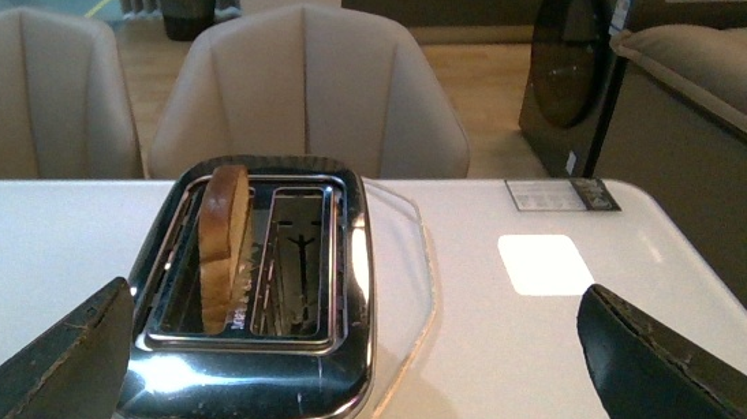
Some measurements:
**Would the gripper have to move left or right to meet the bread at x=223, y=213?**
Left.

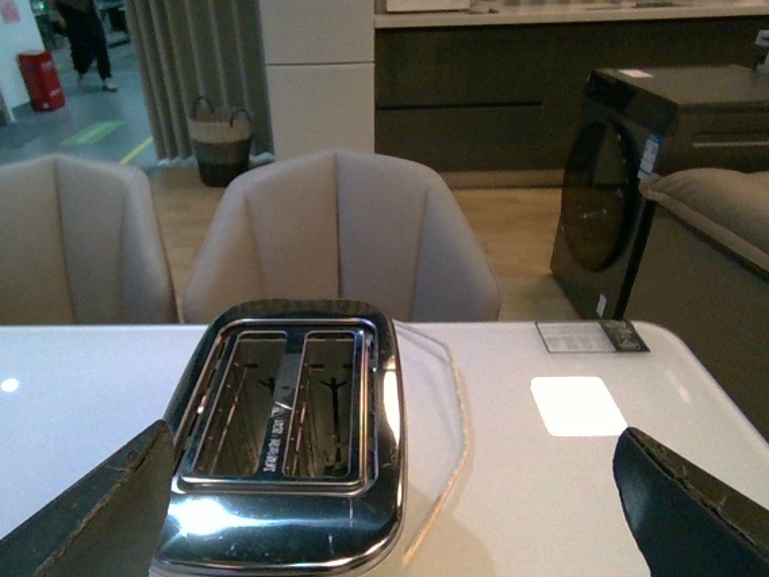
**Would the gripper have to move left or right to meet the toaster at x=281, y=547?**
Left.

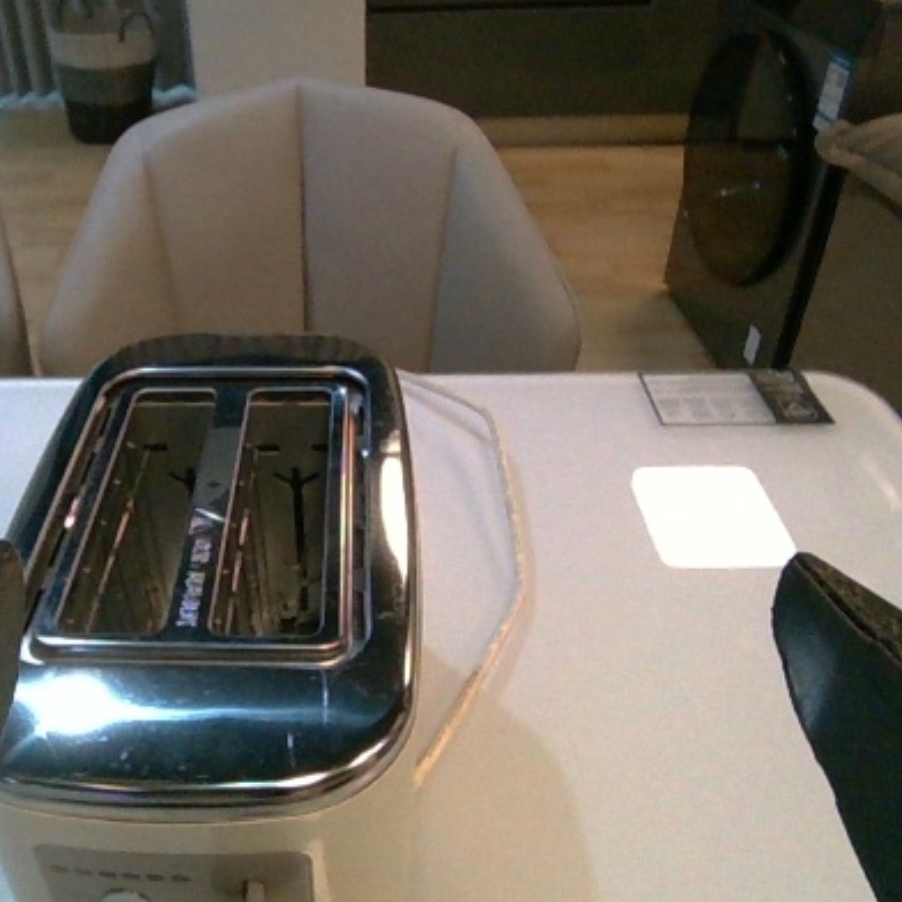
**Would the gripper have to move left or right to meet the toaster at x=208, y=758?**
Left.

